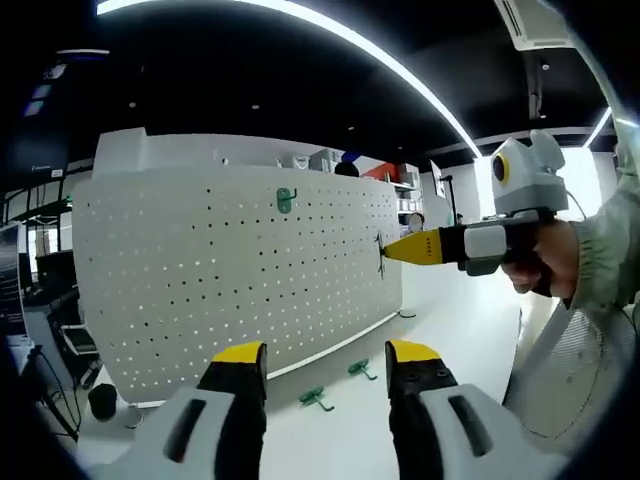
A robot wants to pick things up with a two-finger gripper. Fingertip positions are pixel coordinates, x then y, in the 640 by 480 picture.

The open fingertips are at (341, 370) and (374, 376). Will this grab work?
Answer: No

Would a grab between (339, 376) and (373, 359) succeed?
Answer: Yes

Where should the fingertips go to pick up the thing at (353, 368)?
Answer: [[344, 367], [376, 373]]

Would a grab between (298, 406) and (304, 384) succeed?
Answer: No

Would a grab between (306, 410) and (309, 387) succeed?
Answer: Yes

